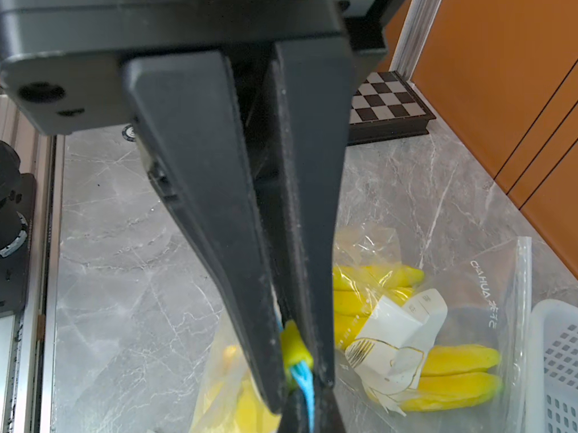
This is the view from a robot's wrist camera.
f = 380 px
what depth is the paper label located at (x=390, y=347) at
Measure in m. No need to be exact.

around 0.34 m

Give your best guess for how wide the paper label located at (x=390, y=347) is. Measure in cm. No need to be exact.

around 6 cm

